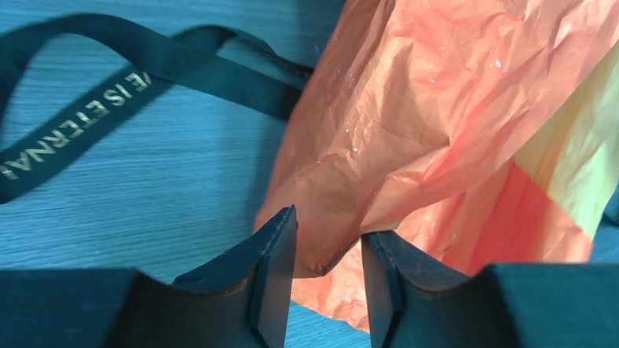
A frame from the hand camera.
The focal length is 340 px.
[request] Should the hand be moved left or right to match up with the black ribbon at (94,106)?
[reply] I'd say left.
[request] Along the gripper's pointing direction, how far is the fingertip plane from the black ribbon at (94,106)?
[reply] It's 7.3cm.
